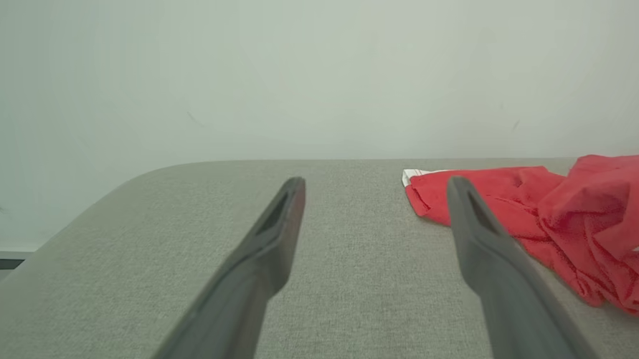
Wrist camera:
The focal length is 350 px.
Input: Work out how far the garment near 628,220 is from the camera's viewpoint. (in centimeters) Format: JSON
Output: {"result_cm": 18.4}
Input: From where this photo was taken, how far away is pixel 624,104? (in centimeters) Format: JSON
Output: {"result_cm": 55.1}
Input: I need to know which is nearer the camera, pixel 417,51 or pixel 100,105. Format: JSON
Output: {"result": "pixel 417,51"}
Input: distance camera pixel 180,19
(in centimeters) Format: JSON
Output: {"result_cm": 59.1}
